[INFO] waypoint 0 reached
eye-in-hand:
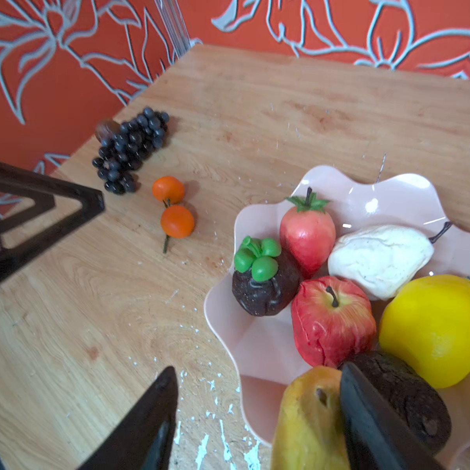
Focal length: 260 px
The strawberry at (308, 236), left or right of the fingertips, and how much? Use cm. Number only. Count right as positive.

4.7

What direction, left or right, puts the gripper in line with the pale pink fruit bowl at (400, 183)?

right

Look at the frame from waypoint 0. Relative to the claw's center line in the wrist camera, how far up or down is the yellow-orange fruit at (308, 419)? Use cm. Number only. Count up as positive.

-0.2

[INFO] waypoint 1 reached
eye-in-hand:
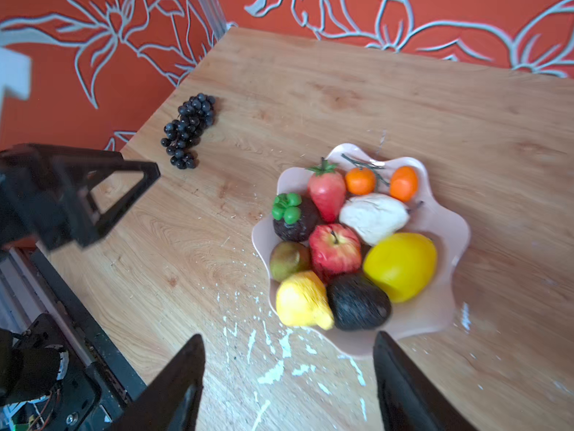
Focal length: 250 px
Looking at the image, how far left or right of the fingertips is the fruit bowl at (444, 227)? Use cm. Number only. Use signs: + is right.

18.8

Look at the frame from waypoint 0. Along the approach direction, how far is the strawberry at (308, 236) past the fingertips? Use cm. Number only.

14.9

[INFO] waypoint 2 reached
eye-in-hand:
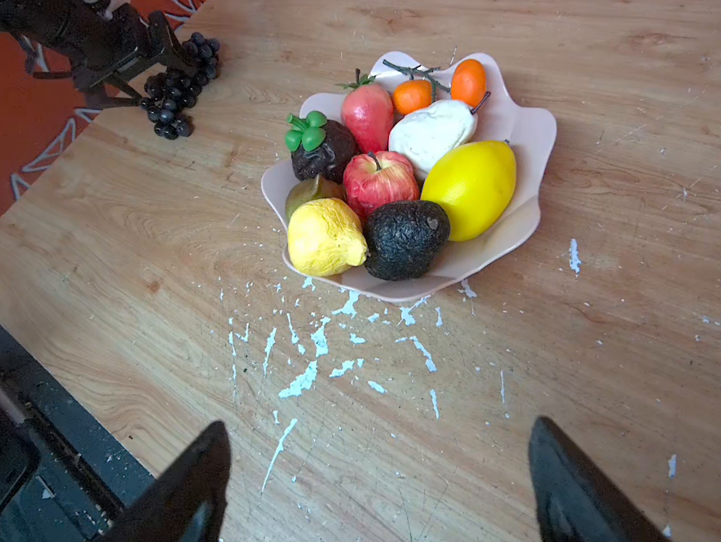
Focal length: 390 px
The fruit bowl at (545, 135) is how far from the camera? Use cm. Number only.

30.8

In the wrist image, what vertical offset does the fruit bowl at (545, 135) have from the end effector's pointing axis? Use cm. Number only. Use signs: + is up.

0.3

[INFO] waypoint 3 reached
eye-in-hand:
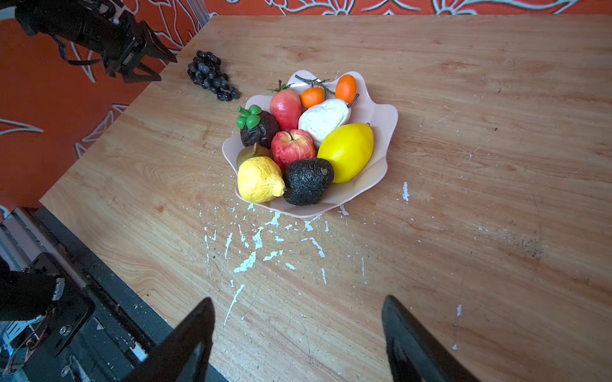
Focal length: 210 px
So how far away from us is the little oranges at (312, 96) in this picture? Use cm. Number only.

34.4

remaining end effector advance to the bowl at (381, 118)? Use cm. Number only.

24.9

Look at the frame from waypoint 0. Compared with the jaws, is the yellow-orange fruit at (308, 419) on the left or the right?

right

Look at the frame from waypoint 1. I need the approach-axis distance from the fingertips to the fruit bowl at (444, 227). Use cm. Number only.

18.6

